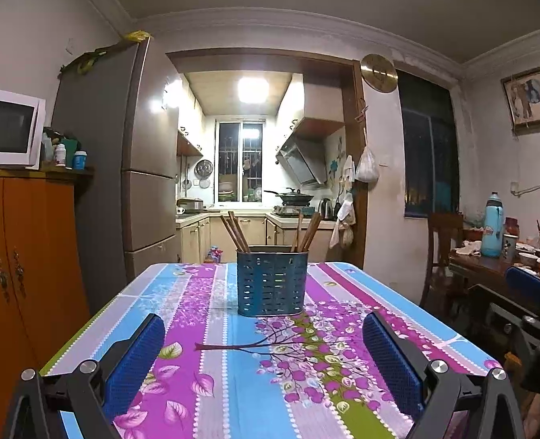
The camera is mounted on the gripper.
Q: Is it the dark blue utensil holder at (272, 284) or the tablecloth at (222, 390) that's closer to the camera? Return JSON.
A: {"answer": "tablecloth"}
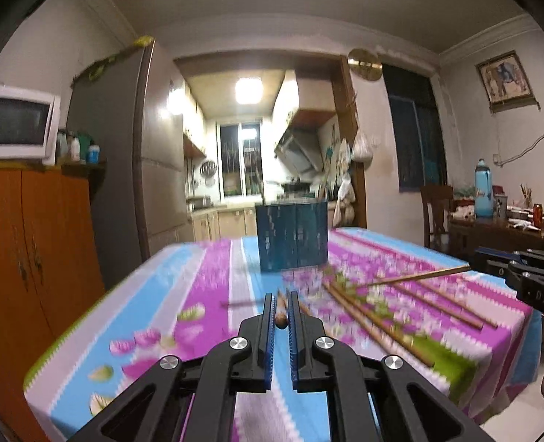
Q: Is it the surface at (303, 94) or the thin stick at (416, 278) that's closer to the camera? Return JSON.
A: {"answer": "thin stick at (416, 278)"}
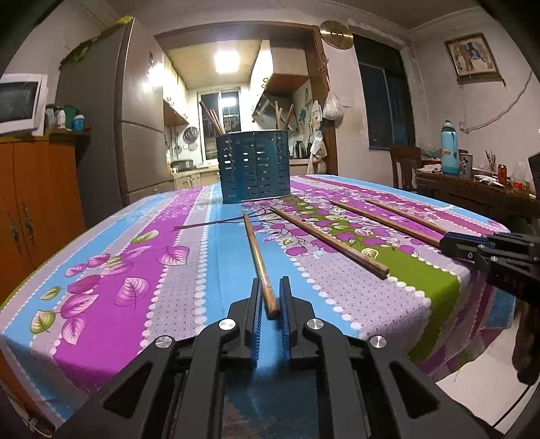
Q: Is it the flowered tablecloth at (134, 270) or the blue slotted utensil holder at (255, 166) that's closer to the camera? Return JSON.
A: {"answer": "flowered tablecloth"}
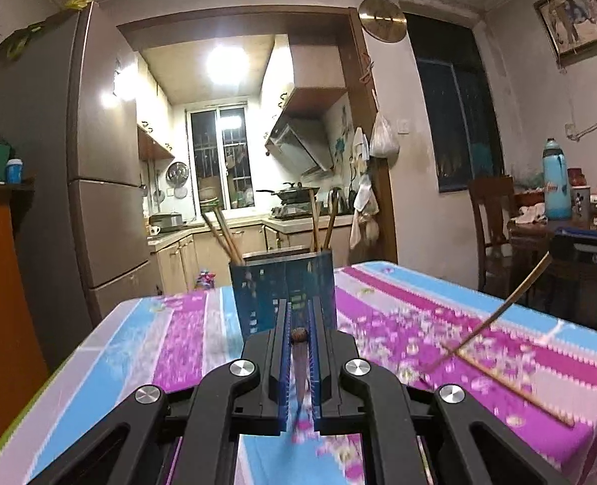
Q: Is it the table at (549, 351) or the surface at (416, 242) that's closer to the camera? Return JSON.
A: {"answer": "table at (549, 351)"}
